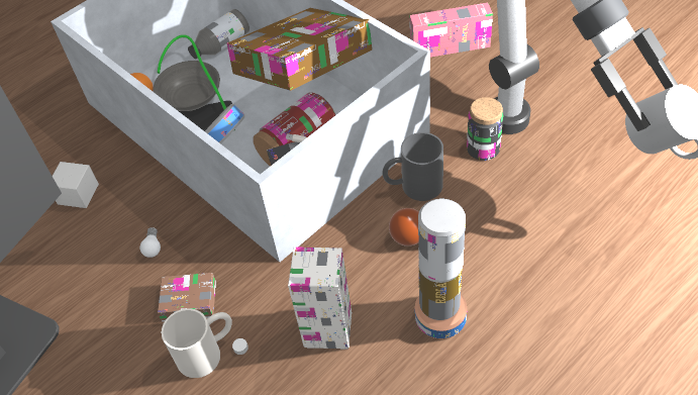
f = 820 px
(1) For the point at [439, 293] and the bulb @ [151, 243], whose distance to the camera is larger? Answer in JSON.
Solution: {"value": "bulb @ [151, 243]"}
(2) For the point at [376, 77] and the mug @ [190, 332], whose distance to the camera is larger? Answer in JSON.
Solution: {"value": "point at [376, 77]"}
(3) For the point at [191, 48] and the point at [38, 360], whose distance to the camera is larger? Answer in JSON.
Solution: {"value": "point at [191, 48]"}
(4) For the point at [169, 294] and the point at [203, 8], whose distance to the camera is larger? Answer in JSON.
Solution: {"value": "point at [203, 8]"}
(5) Could you work out the distance between the mug @ [190, 332] and the bulb @ [151, 243], in meters? Round it. Answer in JSON.
Solution: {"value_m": 0.2}
(6) Compute the norm of the vector from the ball @ [404, 226] to the point at [439, 293]. In meters, please. Round it. Answer in JSON.
Solution: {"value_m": 0.2}
(7) Please determine how far apart the point at [78, 178] and the point at [203, 8] are. In meters, please. Round it. Answer in JSON.
Solution: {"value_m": 0.5}
(8) Let me check the distance from the point at [169, 294] to the point at [376, 77]. In meters, please. Round it. Answer in JSON.
Solution: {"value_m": 0.6}
